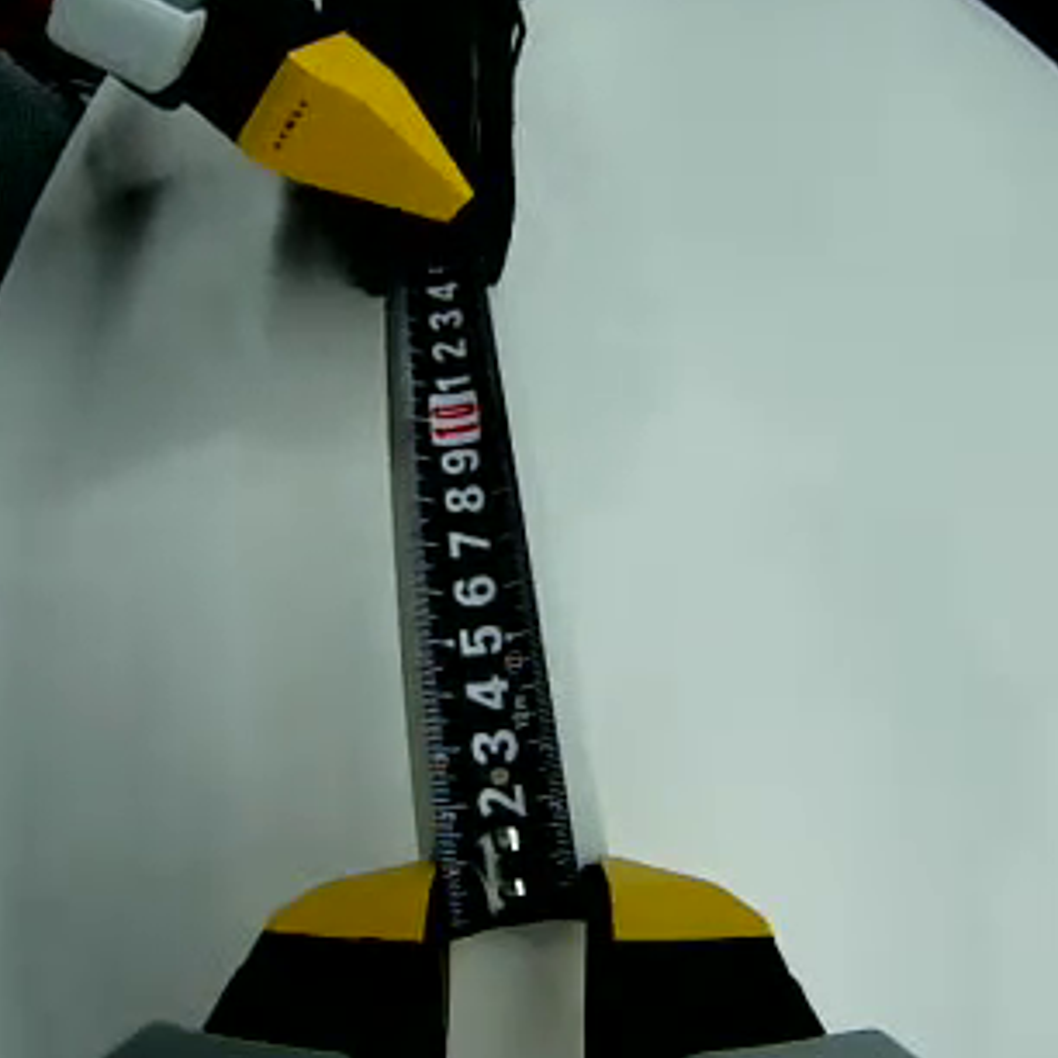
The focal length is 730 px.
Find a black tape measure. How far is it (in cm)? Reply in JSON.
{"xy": [485, 727], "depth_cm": 11.5}
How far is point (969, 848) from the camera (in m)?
0.123
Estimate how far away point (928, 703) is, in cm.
13.9
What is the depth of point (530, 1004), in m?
0.113
